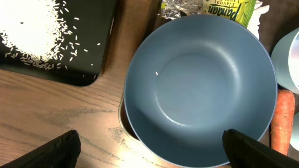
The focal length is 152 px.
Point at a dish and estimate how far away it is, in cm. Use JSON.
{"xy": [201, 88], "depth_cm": 24.3}
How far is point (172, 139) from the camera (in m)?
0.23
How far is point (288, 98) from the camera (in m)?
0.22
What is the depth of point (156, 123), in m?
0.23
